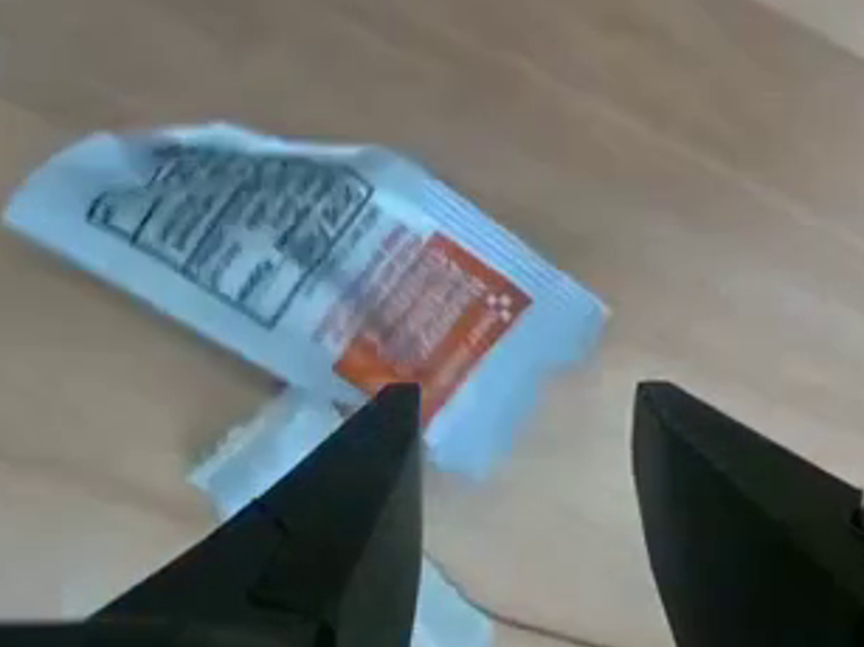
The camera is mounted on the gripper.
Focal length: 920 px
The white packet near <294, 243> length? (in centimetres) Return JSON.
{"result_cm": 6.1}
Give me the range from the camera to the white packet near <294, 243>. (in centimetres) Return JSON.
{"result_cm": 10.8}
